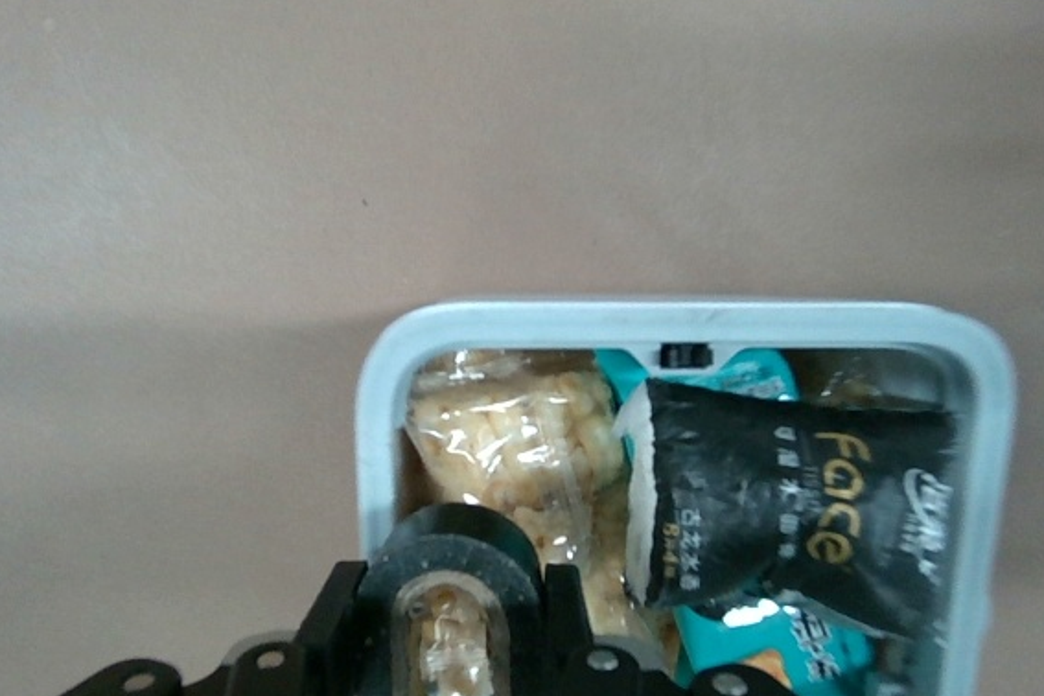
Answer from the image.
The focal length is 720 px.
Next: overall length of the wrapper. approx. 7.7 centimetres
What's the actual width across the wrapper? approx. 4.7 centimetres
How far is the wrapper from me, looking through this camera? approx. 16.2 centimetres
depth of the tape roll approx. 14.2 centimetres
